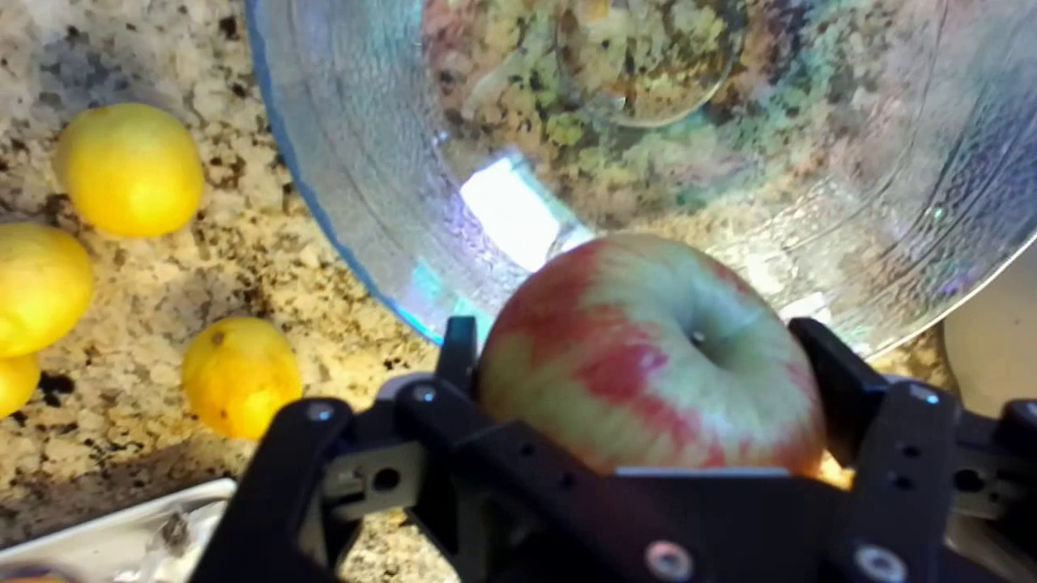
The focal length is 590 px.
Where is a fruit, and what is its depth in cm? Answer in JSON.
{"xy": [642, 361], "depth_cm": 11.3}
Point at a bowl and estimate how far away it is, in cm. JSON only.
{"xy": [840, 171], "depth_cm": 31.1}
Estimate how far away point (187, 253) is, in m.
0.328
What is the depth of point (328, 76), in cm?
21.7
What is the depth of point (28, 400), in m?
0.370
